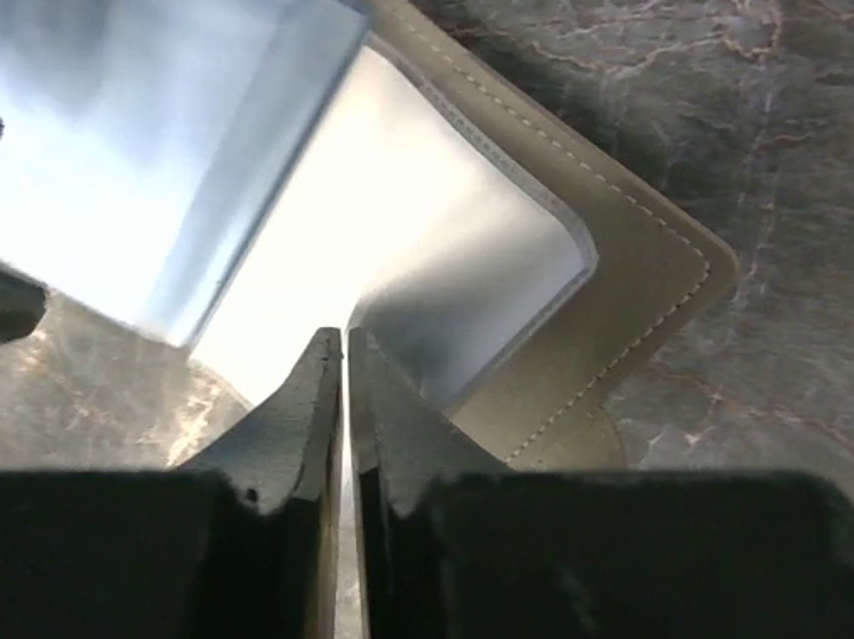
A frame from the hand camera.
For the taupe card holder at <657, 275>, what's the left/right correction for the gripper? Report lengths in inches. Positive means right.
2.3

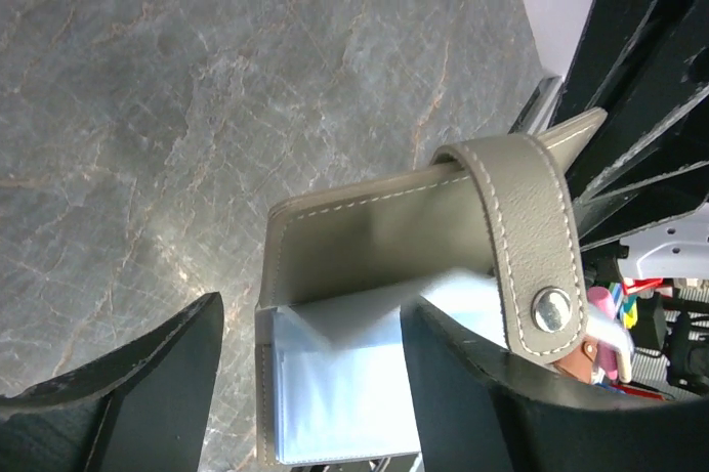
For the taupe card holder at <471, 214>, what's the left/right correction for the gripper? Report lengths in inches. Count right as positive.
1.8

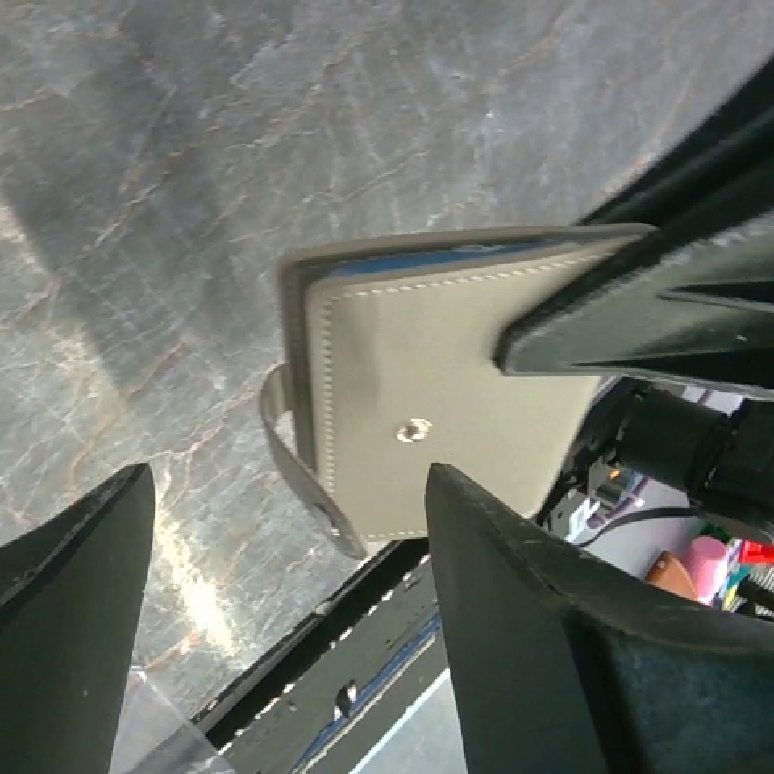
For the taupe card holder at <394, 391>, what's the left/right correction for the gripper? Report lengths in inches. Use signs: + is right.
1.0

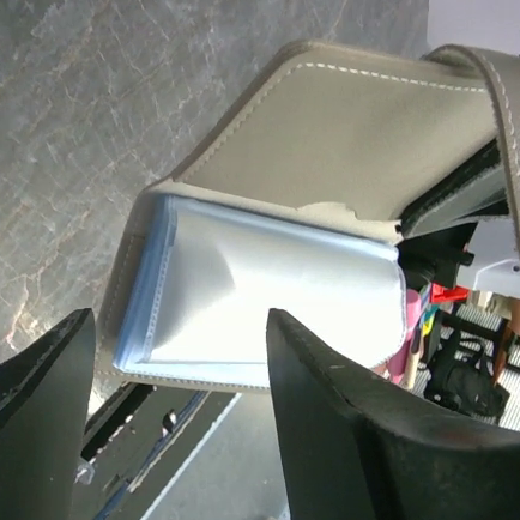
For the taupe card holder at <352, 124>, what's the left/right correction for the gripper? Report lengths in inches. Count right as positive.
1.6

